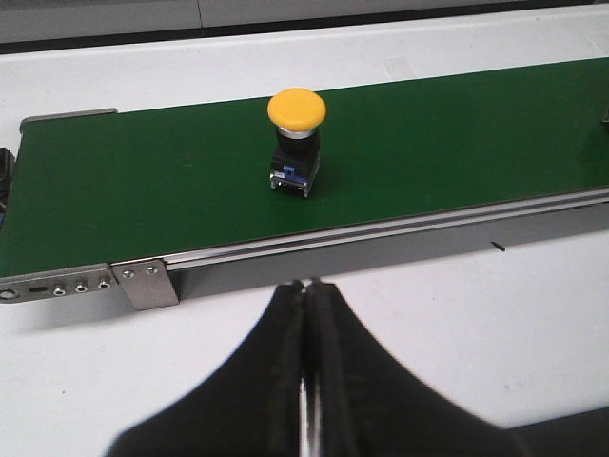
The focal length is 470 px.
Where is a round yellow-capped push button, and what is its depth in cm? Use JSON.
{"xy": [297, 109], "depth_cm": 30.0}
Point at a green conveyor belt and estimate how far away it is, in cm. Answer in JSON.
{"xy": [112, 188], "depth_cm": 35.4}
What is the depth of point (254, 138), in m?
0.388
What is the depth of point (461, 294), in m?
0.384
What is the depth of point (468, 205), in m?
0.352
